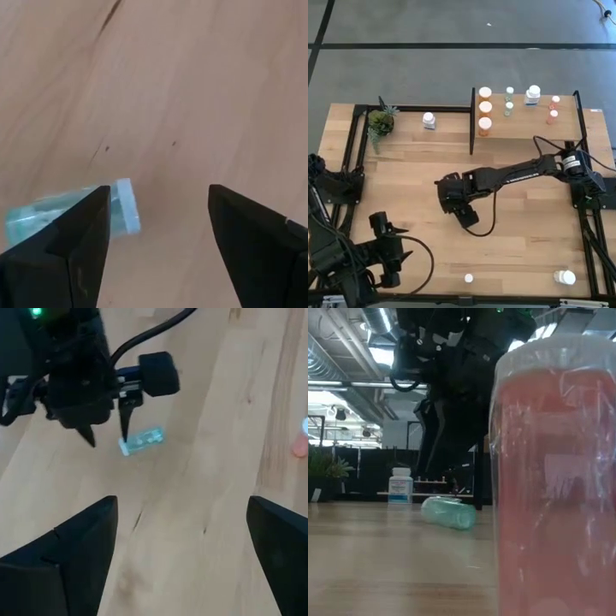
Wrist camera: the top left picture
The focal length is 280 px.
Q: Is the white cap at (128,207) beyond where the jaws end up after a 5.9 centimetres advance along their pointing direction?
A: No.
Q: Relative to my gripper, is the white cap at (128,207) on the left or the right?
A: Left.
